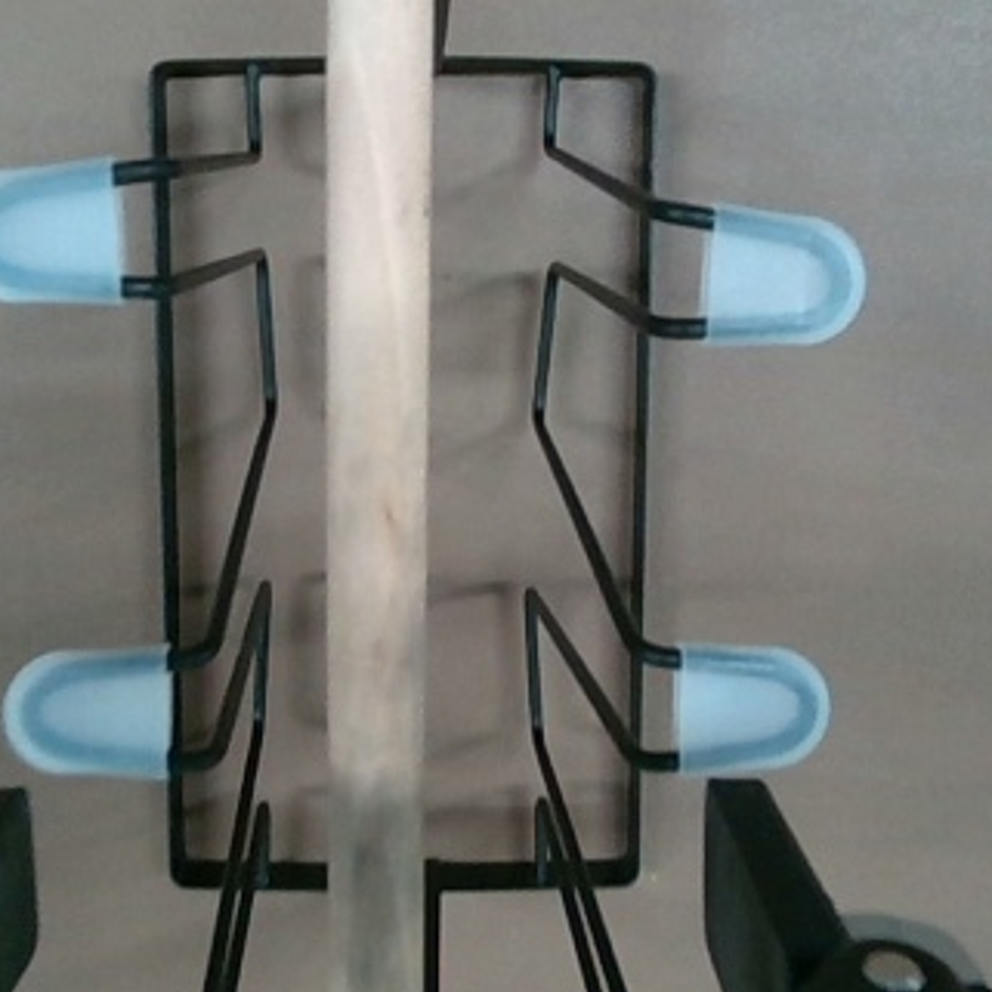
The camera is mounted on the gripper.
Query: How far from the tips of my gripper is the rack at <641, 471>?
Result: 17.9 cm.
